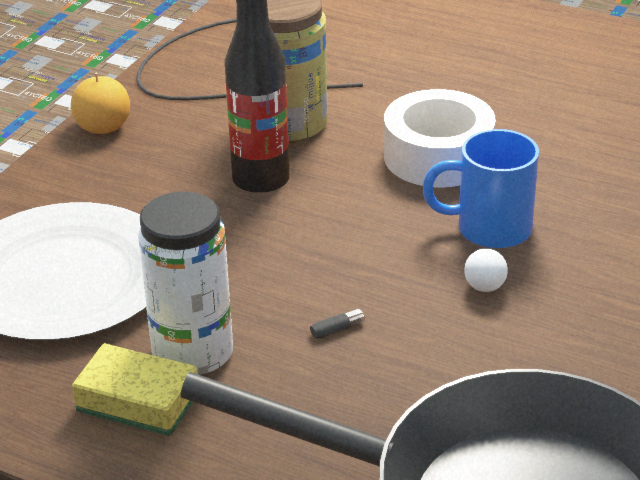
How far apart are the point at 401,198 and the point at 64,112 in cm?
180.3

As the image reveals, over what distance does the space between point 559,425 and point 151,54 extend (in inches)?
29.63

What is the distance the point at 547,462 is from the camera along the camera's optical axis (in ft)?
3.816

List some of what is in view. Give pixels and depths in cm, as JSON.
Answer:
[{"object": "ball", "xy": [485, 270], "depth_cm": 132.0}, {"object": "plate", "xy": [69, 270], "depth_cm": 137.8}]

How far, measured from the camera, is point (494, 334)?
129.7 cm

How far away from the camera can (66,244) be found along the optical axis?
4.631ft

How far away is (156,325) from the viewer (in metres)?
1.232

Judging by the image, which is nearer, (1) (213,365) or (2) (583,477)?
(2) (583,477)

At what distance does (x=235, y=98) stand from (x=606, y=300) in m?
0.409

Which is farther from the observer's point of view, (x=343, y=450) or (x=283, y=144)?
(x=283, y=144)

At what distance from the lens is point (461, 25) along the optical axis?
176.1cm

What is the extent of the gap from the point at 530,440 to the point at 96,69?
89.72 inches

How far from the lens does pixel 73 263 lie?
1387mm

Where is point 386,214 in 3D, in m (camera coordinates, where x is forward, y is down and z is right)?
(1.448, -0.026, 0.067)

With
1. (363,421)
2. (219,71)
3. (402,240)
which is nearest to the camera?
(363,421)

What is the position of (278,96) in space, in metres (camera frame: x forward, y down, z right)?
(1.426, -0.142, -0.041)

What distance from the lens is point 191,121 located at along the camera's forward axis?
5.237ft

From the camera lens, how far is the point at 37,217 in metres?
1.433
